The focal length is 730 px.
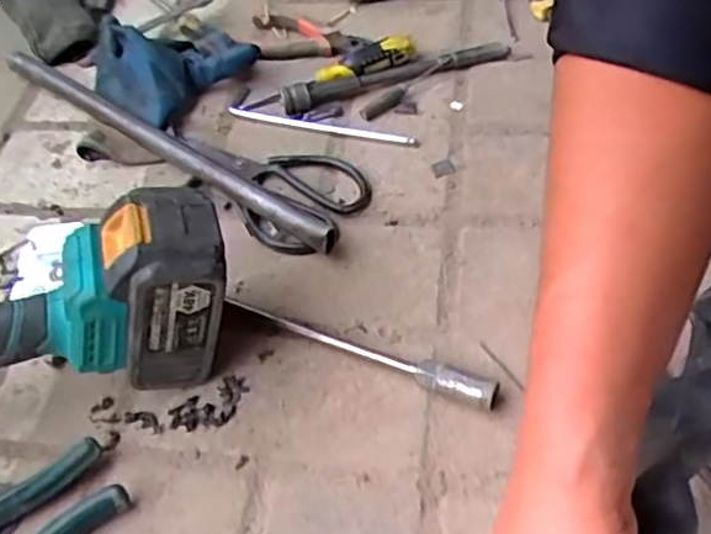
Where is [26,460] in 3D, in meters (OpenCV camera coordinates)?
(-0.202, 0.119, 0.457)

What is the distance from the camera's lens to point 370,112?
2.085 ft

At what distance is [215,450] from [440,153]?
29.6 cm

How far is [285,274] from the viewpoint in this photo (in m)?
0.530

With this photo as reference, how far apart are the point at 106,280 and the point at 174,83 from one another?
10.99 inches

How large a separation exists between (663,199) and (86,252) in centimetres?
30.1

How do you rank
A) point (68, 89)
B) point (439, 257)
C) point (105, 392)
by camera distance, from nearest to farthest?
point (105, 392)
point (439, 257)
point (68, 89)

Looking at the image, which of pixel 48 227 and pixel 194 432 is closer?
pixel 194 432

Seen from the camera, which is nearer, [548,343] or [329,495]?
[548,343]

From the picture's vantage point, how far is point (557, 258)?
278 millimetres

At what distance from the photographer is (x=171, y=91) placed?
0.630 metres

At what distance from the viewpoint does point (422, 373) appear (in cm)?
45.0

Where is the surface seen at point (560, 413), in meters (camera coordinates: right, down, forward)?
(0.073, 0.052, 0.261)

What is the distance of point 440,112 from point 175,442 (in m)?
0.351

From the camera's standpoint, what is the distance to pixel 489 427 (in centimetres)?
44.1

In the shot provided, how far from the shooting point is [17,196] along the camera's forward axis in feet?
1.976

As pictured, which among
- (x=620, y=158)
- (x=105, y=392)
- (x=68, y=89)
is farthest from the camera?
(x=68, y=89)

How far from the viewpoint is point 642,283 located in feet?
0.864

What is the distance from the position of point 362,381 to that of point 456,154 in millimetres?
222

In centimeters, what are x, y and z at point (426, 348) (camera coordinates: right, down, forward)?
(4.7, 5.3, 47.9)

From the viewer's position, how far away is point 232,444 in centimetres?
44.9

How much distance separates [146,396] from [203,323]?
0.078m

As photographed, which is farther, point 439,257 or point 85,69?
point 85,69
